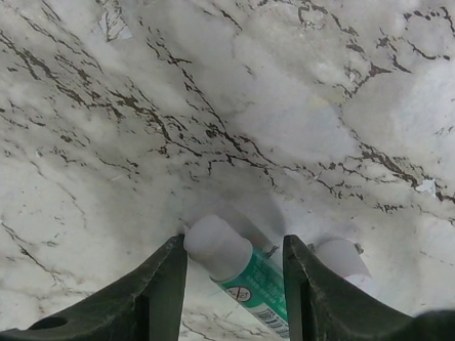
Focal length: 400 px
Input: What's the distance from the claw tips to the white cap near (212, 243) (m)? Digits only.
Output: 0.016
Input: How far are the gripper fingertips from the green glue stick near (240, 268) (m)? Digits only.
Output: 0.013
